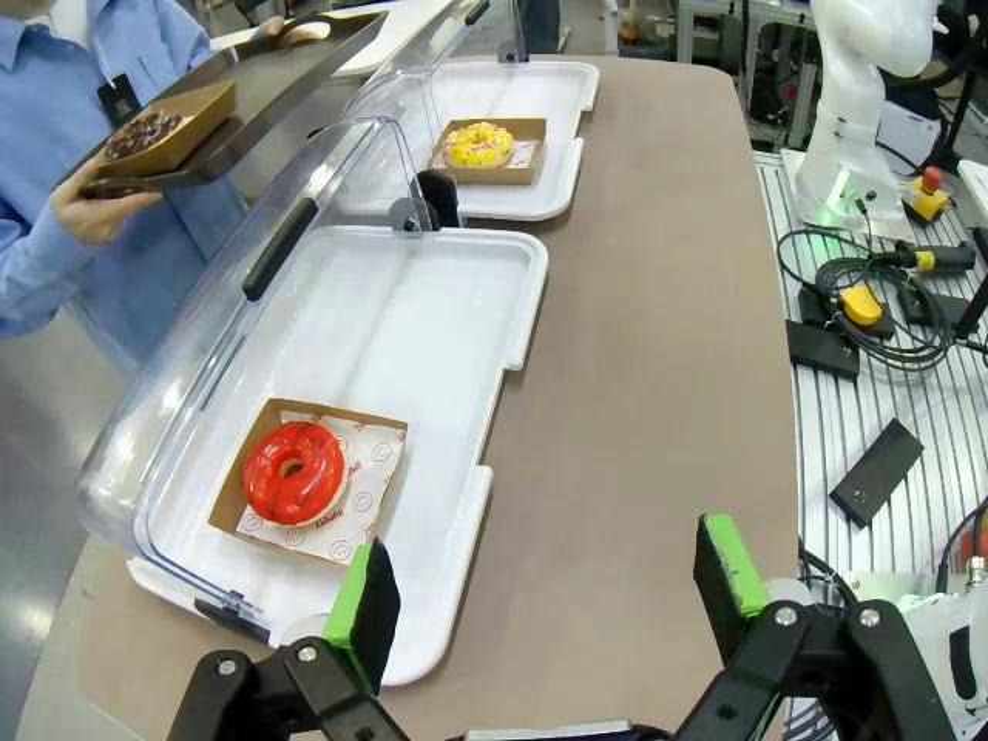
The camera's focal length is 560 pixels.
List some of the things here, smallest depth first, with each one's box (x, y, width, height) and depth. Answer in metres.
- clear plastic lid: [77, 117, 354, 491], 0.282 m
- brown cardboard box: [208, 398, 200, 167], 0.426 m
- red frosted donut: [242, 421, 105, 104], 0.433 m
- clear plastic lid: [343, 0, 185, 171], 0.520 m
- white plastic tray: [151, 227, 397, 458], 0.547 m
- yellow frosted donut: [445, 122, 69, 46], 0.696 m
- brown cardboard box: [432, 117, 114, 68], 0.739 m
- white plastic tray: [347, 60, 252, 161], 0.827 m

